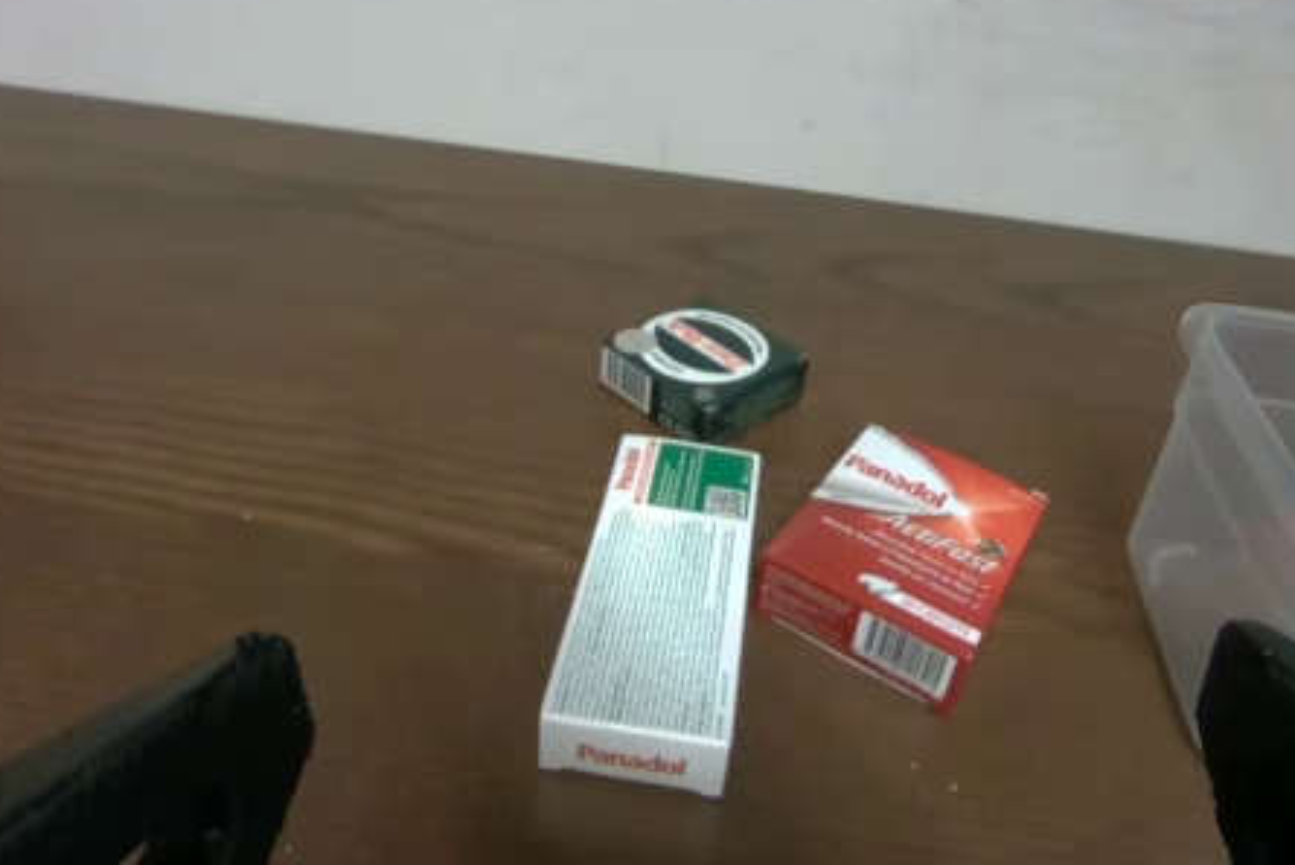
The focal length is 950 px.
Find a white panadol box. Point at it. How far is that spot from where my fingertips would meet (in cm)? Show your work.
Where the fingertips would meet: pixel (723, 679), depth ≈ 9.5 cm
White panadol box: pixel (662, 604), depth ≈ 27.9 cm
Ahead = object depth - fingertip depth = 27.9 - 9.5 = 18.4 cm
Right of the fingertips ≈ -2.0 cm
Down from the fingertips ≈ 4.3 cm
Total distance = √(ahead² + right² + down²) = √(18.4² + (-2.0)² + 4.3²) = 19.0 cm
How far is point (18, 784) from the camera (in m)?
0.062
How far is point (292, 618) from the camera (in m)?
0.287
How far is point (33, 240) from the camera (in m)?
0.453
